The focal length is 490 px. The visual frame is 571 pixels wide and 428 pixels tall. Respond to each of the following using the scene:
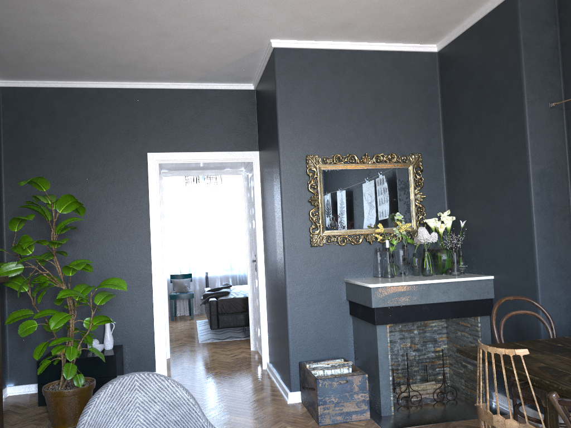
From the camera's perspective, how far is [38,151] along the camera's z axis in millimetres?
4823

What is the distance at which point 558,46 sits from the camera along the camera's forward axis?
3.42 m

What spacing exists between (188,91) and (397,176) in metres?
2.35

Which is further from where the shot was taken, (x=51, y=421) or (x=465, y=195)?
(x=465, y=195)

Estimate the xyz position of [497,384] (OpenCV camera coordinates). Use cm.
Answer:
(162, 125, 378)

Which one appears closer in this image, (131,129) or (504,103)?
(504,103)

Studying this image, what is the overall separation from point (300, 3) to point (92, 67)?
2146 mm

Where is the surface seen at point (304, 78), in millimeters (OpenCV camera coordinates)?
(159, -1220, 4198)

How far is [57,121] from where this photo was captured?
487 cm

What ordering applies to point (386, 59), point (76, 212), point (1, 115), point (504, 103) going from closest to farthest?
point (504, 103) < point (76, 212) < point (386, 59) < point (1, 115)

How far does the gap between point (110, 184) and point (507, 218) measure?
3.64 metres

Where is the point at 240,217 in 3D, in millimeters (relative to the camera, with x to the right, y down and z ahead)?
(-879, -84, 9687)

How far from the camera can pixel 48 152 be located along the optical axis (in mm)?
4838

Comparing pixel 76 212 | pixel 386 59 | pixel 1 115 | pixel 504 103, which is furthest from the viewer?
pixel 1 115

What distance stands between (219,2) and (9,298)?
3.38 metres

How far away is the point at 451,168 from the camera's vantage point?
14.1 feet

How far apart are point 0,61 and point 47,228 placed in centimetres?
155

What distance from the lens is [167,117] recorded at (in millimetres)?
5080

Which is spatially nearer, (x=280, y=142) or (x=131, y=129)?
(x=280, y=142)

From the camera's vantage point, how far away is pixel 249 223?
6.10 metres

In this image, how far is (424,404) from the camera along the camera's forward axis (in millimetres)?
3804

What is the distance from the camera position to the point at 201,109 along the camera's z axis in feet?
16.9

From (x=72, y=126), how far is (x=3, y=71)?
0.74 metres
